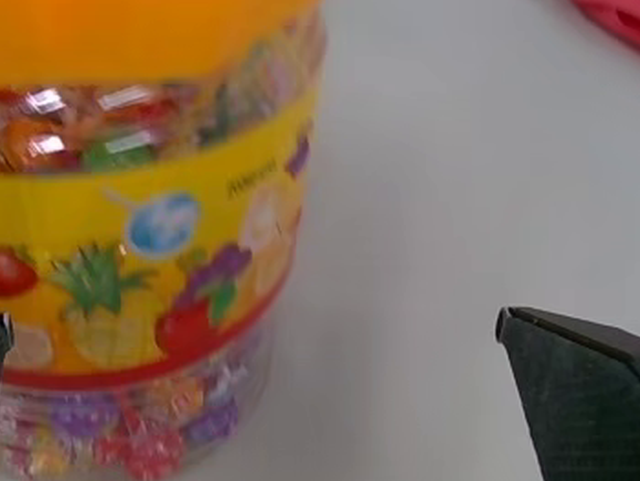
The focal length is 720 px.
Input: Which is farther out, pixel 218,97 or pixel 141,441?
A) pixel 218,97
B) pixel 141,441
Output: B) pixel 141,441
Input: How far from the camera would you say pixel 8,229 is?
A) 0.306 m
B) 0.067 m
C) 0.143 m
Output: C) 0.143 m
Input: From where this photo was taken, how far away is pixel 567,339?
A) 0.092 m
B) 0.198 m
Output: A) 0.092 m
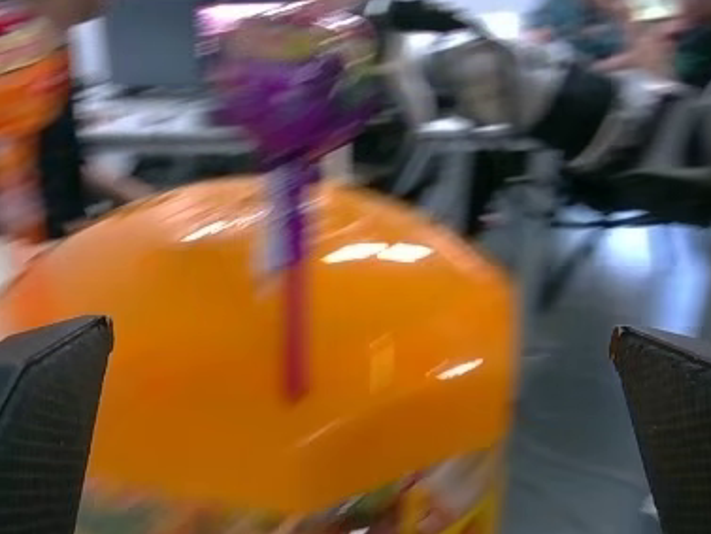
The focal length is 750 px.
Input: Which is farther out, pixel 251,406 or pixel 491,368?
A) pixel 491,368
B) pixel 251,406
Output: A) pixel 491,368
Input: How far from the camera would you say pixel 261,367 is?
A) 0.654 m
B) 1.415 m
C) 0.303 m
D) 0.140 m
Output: D) 0.140 m
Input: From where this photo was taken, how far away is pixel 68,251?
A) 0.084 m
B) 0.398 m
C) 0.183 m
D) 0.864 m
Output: C) 0.183 m
